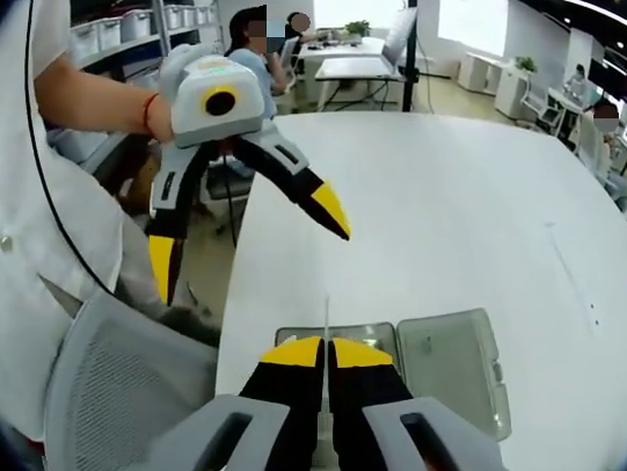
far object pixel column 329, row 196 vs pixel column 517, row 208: pixel column 517, row 208
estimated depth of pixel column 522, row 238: 12.3 inches
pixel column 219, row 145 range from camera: 8.0 inches
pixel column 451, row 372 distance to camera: 7.5 inches
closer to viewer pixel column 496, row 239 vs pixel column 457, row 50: pixel column 496, row 239
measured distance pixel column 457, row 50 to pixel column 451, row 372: 210.2 inches
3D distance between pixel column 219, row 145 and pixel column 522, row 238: 18.4 inches
